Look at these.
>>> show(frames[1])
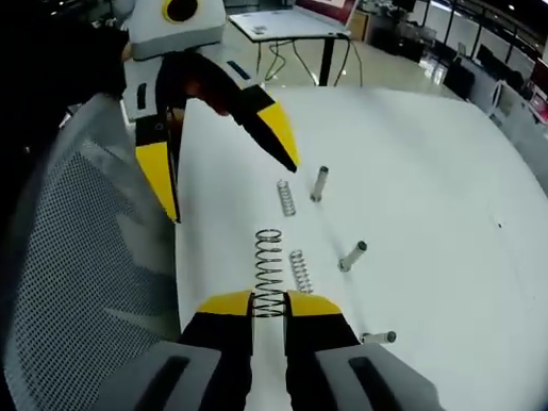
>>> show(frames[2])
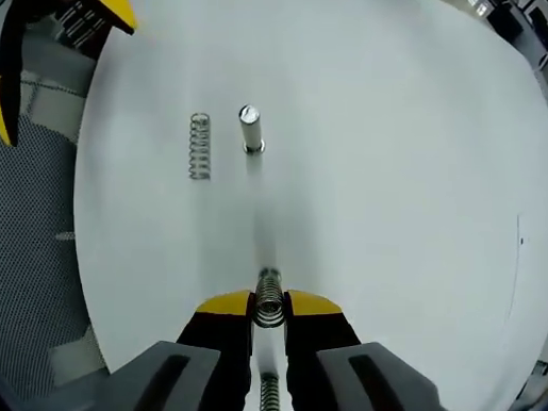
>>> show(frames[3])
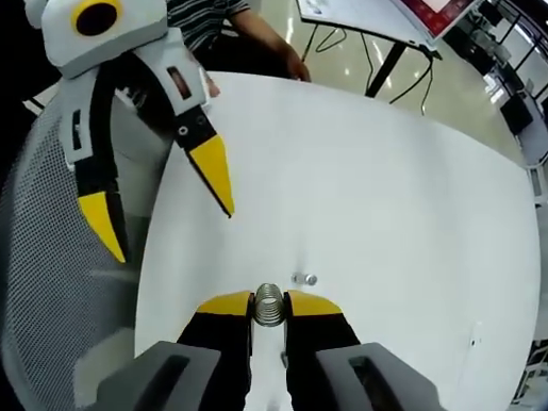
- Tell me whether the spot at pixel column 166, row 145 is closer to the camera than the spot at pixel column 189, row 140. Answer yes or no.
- no
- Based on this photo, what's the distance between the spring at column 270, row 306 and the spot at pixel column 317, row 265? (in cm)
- 17.2 cm
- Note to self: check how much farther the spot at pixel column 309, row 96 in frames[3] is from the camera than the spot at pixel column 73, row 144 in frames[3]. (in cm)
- 26.4 cm
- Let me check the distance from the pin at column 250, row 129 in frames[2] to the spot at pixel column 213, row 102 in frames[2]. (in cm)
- 7.6 cm
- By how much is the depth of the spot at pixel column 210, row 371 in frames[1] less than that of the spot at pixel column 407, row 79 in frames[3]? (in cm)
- 148.5 cm
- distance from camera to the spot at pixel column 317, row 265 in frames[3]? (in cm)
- 27.0 cm
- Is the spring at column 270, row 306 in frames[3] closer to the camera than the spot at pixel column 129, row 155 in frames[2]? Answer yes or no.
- yes
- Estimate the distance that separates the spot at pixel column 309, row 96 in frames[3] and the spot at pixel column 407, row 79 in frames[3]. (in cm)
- 188.2 cm
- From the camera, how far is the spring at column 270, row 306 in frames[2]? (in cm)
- 11.0 cm
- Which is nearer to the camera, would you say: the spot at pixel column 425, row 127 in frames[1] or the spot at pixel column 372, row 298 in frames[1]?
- the spot at pixel column 372, row 298 in frames[1]
